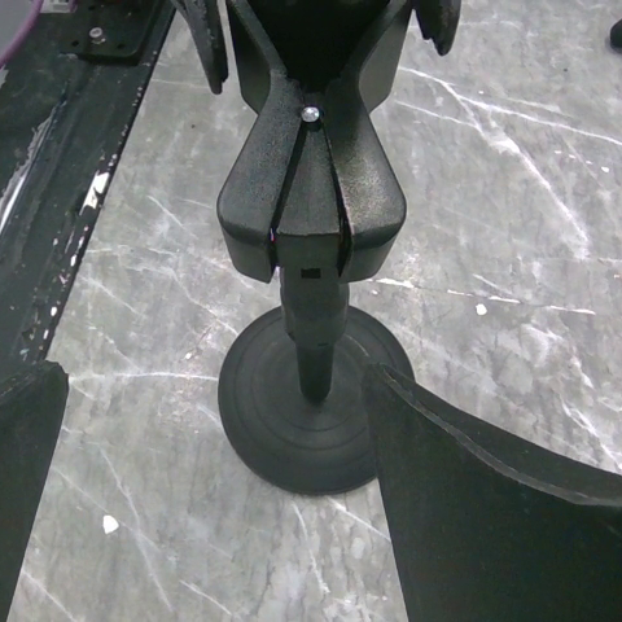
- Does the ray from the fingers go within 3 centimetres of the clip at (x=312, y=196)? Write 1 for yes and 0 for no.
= 0
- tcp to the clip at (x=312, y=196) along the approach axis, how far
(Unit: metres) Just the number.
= 0.011
